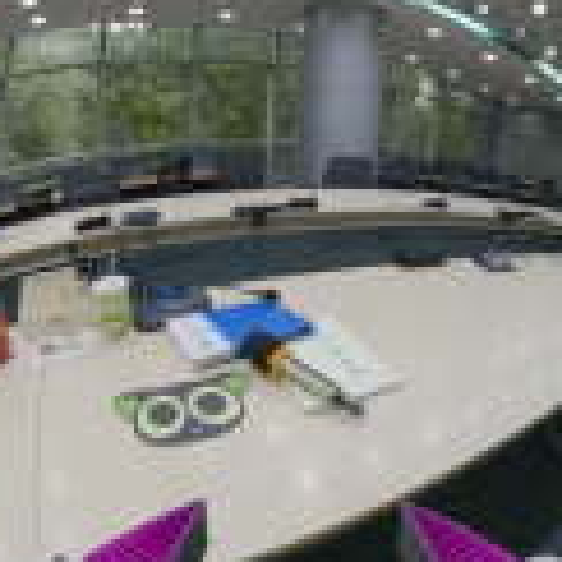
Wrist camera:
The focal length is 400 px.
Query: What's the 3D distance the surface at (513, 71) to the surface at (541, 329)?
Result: 686 cm.
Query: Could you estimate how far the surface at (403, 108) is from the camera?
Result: 691 cm.
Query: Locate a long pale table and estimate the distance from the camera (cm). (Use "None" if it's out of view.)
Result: (481, 343), 94 cm
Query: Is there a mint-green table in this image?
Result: No.
